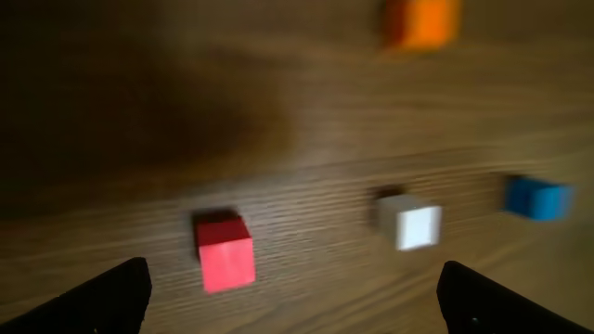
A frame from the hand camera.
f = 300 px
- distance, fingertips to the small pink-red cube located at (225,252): 5.6 centimeters
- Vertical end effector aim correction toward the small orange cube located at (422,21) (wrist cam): up
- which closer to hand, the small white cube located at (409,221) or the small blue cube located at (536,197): the small white cube
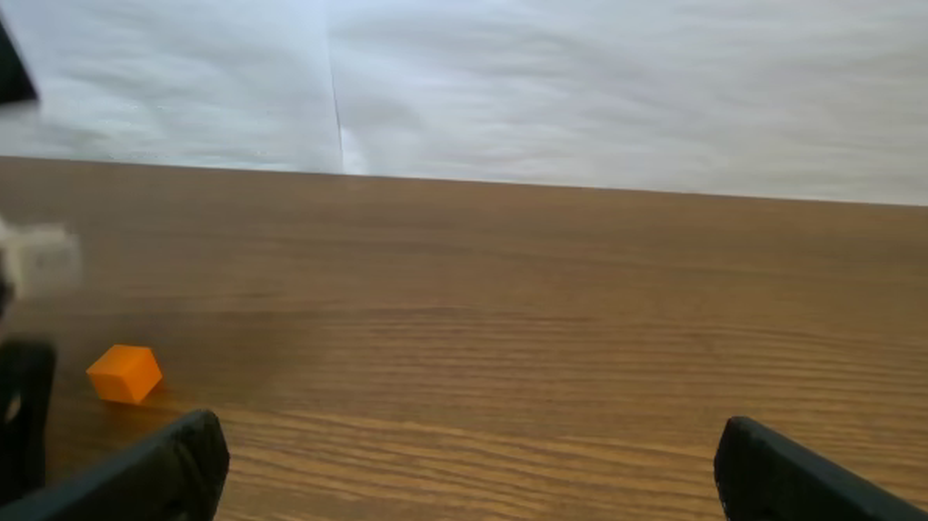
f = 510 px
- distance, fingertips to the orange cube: 30.9 centimeters
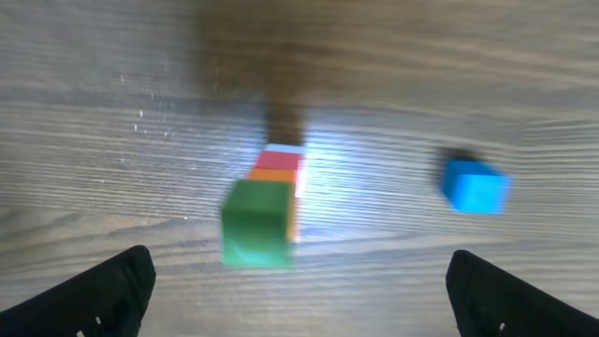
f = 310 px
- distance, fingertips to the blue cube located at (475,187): 14.0 centimeters
